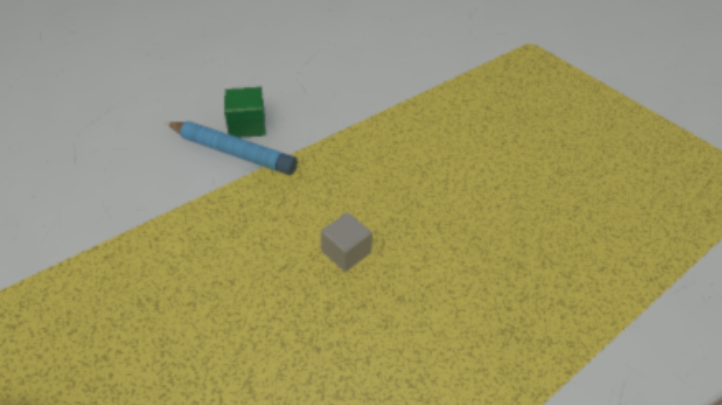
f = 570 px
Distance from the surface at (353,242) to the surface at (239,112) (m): 0.153
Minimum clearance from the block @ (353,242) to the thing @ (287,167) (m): 0.067
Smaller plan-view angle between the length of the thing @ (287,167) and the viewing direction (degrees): 68
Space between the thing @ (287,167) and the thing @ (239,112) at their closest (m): 0.005
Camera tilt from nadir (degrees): 42
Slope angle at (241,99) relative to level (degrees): 0
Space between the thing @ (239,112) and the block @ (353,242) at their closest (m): 0.121
